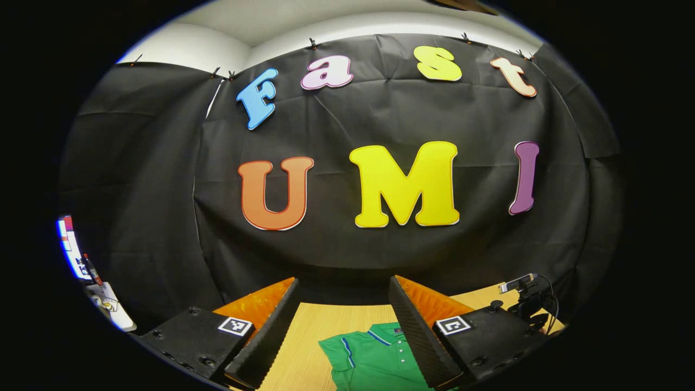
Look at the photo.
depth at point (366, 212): 21.6 inches.
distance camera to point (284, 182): 23.1 inches.
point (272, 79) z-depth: 23.3 inches.
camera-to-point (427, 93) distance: 18.9 inches.
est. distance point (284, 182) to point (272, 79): 23.5 inches.
